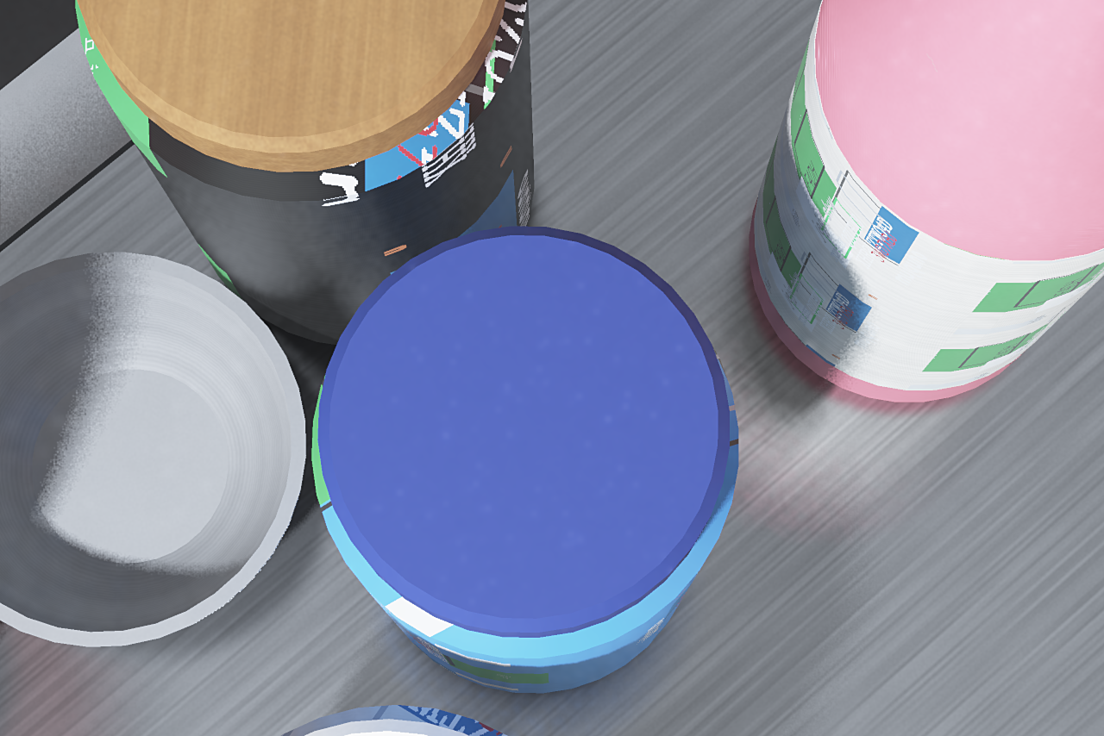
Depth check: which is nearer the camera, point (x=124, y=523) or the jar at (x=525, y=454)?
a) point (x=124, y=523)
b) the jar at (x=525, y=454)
b) the jar at (x=525, y=454)
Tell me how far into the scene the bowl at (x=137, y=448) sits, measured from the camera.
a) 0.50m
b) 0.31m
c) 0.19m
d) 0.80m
a) 0.50m
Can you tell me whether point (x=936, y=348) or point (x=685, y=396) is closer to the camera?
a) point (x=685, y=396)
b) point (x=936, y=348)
a) point (x=685, y=396)
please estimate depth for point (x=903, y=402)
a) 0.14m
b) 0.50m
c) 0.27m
b) 0.50m
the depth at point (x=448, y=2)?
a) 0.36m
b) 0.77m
a) 0.36m
